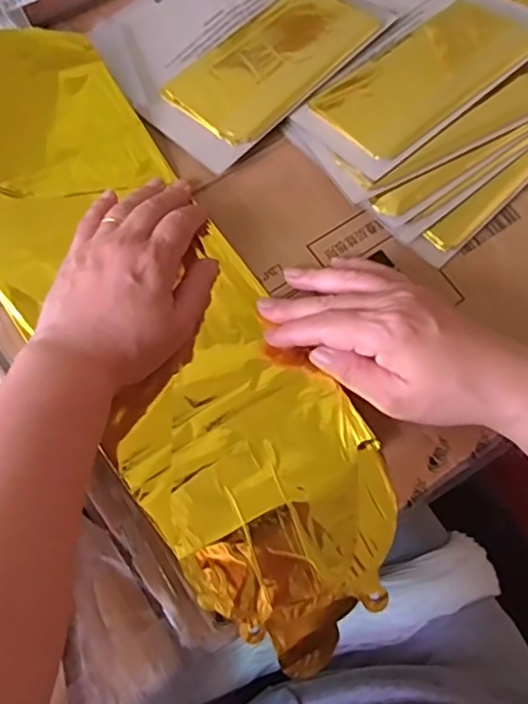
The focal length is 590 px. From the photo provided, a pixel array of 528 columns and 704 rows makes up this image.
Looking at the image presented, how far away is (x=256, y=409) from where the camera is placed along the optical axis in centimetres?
36.0

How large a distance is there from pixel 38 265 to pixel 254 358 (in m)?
0.15

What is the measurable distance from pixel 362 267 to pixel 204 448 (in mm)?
148

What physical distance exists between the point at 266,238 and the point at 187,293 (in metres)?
0.08

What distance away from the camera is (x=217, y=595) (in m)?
0.32

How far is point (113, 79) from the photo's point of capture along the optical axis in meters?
0.42

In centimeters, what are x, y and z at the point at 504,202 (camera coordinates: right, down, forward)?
(17.0, -10.6, 42.9)

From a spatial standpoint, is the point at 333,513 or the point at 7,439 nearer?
the point at 7,439

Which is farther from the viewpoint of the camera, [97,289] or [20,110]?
[20,110]

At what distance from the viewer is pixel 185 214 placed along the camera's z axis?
36.4 centimetres

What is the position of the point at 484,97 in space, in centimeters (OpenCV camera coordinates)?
(15.4, -17.8, 42.6)

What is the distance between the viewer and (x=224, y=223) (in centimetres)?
40.8

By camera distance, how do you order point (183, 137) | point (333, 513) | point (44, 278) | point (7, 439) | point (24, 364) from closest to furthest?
point (7, 439) → point (24, 364) → point (333, 513) → point (44, 278) → point (183, 137)

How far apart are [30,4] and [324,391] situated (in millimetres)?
354

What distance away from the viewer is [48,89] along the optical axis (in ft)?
1.35

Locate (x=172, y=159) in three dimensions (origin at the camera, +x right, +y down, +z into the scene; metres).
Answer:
(-0.065, -0.136, 0.420)

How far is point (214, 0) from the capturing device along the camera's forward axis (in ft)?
1.56

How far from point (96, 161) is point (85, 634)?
0.30 m

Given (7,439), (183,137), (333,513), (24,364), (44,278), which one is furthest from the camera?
(183,137)

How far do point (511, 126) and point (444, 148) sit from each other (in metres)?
0.05

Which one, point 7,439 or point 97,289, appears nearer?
point 7,439

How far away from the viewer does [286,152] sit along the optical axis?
1.402 feet

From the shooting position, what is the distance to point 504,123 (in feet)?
1.40
